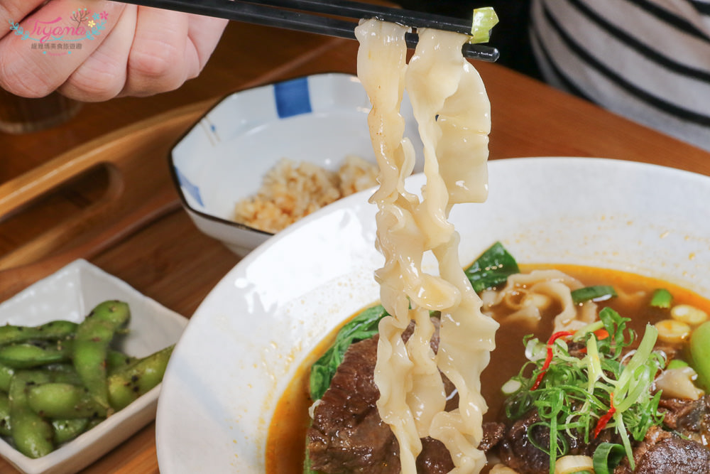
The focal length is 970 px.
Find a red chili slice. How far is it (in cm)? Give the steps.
Pixel: (549, 355)
Opposite edges: (531, 391), (561, 331)
Size in pixels = sqrt((561 - 531)^2 + (391 - 331)^2) = 67 px
Physical size ≈ 3.3 cm
Depth = focal length * physical size / size in pixels = 970 * 3.3 / 67 = 47.8 cm
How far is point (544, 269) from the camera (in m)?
0.537
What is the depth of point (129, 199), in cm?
58.7
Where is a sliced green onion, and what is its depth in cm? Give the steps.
Pixel: (593, 293)
Opposite edges: (571, 296), (615, 291)
Size in pixels = sqrt((615 - 571)^2 + (296 - 291)^2) = 44 px
Physical size ≈ 2.4 cm
Depth = focal length * physical size / size in pixels = 970 * 2.4 / 44 = 52.9 cm
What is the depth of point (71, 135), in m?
0.675
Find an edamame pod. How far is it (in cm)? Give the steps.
Pixel: (97, 346)
Opposite edges: (90, 393), (108, 300)
Size in pixels = sqrt((108 - 90)^2 + (393 - 300)^2) = 95 px
Physical size ≈ 4.7 cm
Depth = focal length * physical size / size in pixels = 970 * 4.7 / 95 = 48.0 cm
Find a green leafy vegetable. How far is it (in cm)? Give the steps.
Pixel: (341, 346)
Opposite edges: (310, 393), (378, 305)
Size in pixels = sqrt((378 - 310)^2 + (393 - 305)^2) = 111 px
Physical size ≈ 5.7 cm
Depth = focal length * physical size / size in pixels = 970 * 5.7 / 111 = 49.8 cm
